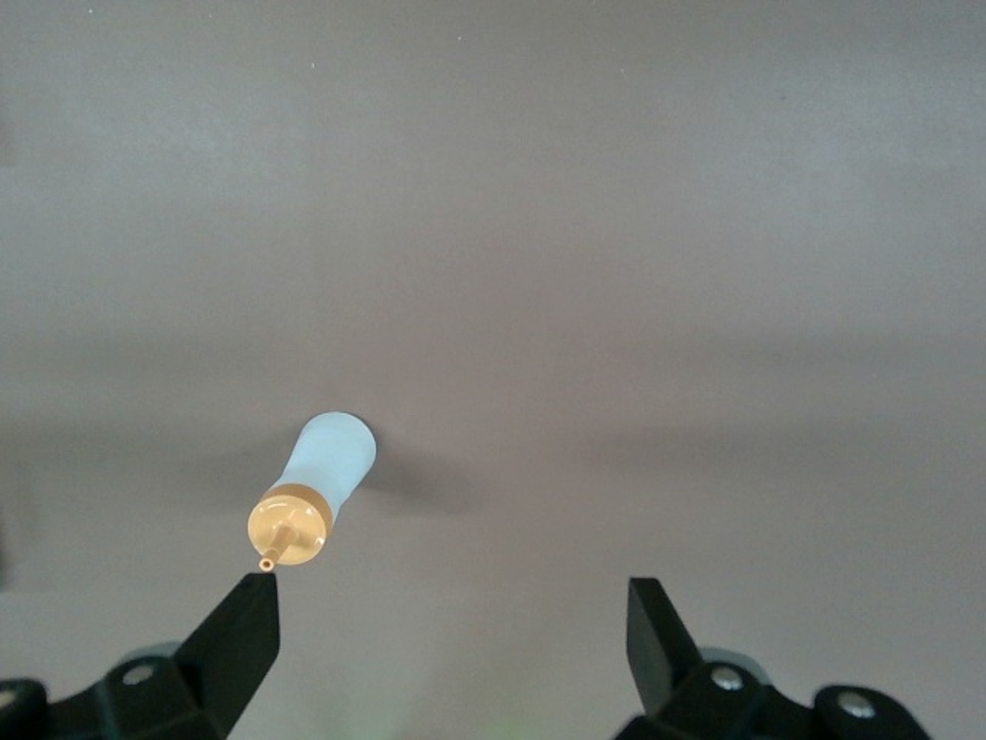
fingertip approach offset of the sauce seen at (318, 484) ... 0.255 meters
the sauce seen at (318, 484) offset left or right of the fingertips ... left: 0.114 meters
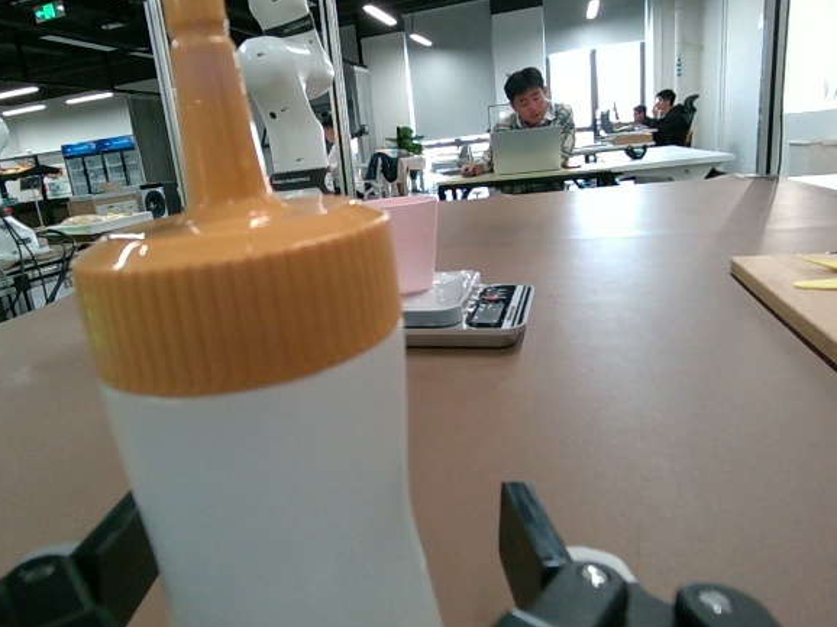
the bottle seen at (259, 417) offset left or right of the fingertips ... left: 0.007 meters
